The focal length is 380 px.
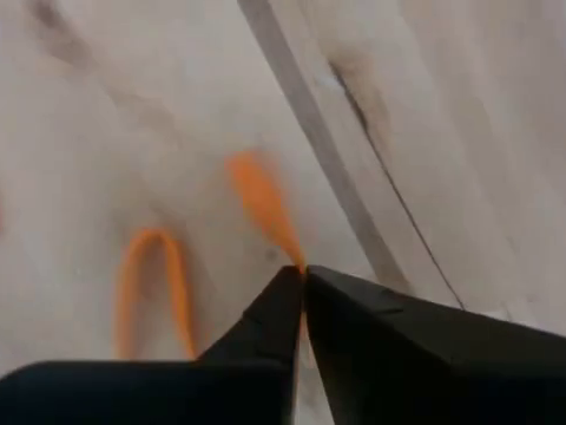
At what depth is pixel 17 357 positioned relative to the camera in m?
0.107

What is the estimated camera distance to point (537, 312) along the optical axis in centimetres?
13.0

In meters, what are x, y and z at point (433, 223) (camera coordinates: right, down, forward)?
(0.047, 0.004, 0.123)

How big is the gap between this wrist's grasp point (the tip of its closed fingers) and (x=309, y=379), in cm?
3.5

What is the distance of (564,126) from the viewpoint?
0.127 m

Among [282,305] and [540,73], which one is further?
[540,73]

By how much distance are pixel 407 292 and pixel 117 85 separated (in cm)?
10.8

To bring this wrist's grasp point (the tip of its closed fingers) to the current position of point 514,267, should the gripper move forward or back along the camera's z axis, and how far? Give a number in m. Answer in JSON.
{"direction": "forward", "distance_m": 0.018}

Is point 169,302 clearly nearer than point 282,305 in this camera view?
No

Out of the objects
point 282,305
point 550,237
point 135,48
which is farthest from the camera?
point 550,237

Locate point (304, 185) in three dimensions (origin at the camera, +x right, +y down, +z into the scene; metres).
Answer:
(0.006, -0.008, 0.116)

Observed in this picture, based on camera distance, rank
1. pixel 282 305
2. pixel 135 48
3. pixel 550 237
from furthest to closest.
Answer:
pixel 550 237, pixel 135 48, pixel 282 305

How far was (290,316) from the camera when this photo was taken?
74 mm

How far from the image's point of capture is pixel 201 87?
0.110m

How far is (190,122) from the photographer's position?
0.110 m

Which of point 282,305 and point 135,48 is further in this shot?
point 135,48

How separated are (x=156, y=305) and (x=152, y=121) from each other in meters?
0.054

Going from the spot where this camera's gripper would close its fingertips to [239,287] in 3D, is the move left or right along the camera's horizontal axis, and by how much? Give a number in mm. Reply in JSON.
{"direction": "left", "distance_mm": 18}

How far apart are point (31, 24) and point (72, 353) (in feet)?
0.311

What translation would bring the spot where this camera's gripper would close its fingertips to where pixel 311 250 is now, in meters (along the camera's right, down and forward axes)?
(0.004, -0.007, 0.008)

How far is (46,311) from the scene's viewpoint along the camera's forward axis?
0.353 ft

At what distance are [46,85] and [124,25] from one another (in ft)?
0.091

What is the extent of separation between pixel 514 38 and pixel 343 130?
62 millimetres

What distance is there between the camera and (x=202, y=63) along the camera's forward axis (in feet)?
0.360

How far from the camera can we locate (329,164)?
117mm

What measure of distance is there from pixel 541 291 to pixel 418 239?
0.047m

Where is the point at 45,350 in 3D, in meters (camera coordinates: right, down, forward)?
(-0.070, 0.041, 0.108)
